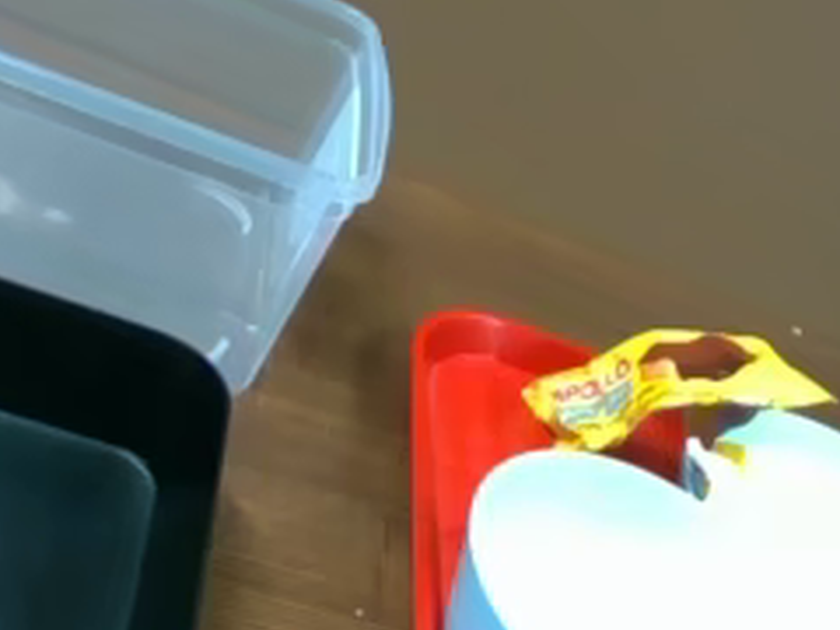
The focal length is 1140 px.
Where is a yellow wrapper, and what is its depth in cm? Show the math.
Pixel: (673, 369)
Edge pixels: (532, 409), (778, 358)
Size in the image = √((778 − 532)² + (409 − 358)²) = 251 px
Real size ≈ 9.9 cm
Depth = focal length × real size ÷ size in the image = 1140 × 9.9 ÷ 251 = 45.0 cm
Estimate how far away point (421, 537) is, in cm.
36.0
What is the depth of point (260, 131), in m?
0.507
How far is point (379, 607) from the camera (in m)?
0.347
